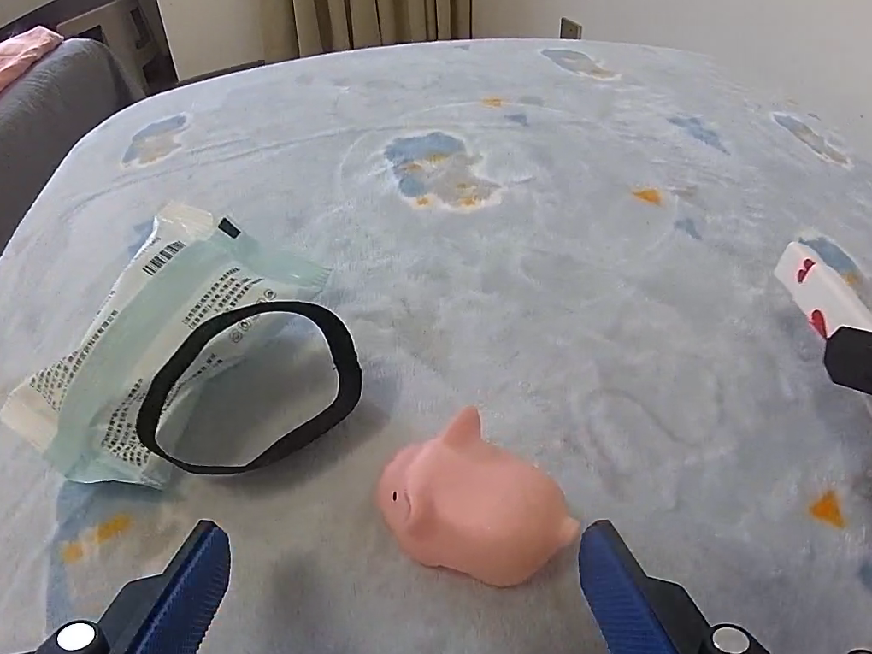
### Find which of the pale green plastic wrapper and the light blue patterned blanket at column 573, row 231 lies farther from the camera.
the light blue patterned blanket

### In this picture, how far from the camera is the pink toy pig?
4.6 inches

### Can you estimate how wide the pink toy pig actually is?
1.5 inches

